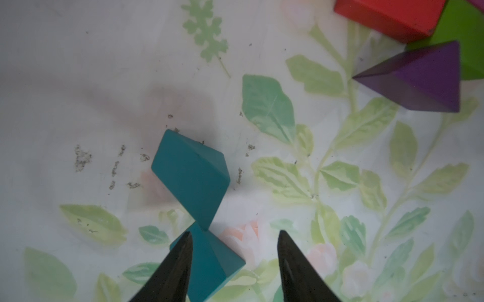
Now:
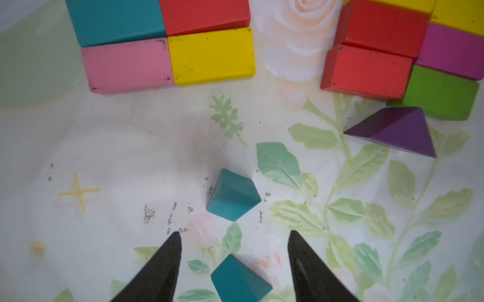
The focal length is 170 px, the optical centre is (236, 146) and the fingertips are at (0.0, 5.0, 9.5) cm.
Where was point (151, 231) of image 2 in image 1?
[85, 183]
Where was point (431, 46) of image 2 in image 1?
out of view
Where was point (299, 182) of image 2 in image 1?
[291, 135]
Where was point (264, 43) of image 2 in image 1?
out of view
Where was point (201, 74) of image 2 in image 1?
out of view
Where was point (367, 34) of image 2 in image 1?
out of view
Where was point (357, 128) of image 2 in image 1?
[371, 70]
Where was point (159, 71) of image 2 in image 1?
out of view
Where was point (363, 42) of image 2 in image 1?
out of view
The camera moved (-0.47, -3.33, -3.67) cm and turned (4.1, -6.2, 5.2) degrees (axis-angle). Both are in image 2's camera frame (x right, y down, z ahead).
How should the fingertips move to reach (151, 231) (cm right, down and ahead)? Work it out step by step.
In image 1: (85, 183)
Lens distortion: small
Without the rotation = (85, 183) rotated by (-4.1, 6.2, -5.2) degrees = (117, 204)
Parallax in x = 117 - 151 = -34 px
Pixels from centre = 117 - 236 = -119 px
Depth = (focal length * move right - pixels from centre * move ahead) / parallax = (170 * (-0.47) - (-119) * (-3.67)) / (-34) = (-79.9 - 436.73) / (-34) = -516.63 / (-34) = 15.2 cm
Right of the camera ~ -7.7 cm
Down from the camera ~ 7.1 cm
Offset = (right, down, depth) - fingertips = (-7.7, 7.1, 15.2) - (0.0, 5.0, 9.5) = (-7.7, 2.1, 5.7) cm
Between the fingers? no
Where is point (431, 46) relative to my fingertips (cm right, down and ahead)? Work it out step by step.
In image 1: out of view, so can't triangulate
Depth ~ 12.9 cm
Right of the camera ~ 14.9 cm
Down from the camera ~ -7.1 cm
Offset = (right, down, depth) - fingertips = (14.9, -7.1, 12.9) - (0.0, 5.0, 9.5) = (14.9, -12.1, 3.4) cm
Between the fingers? no
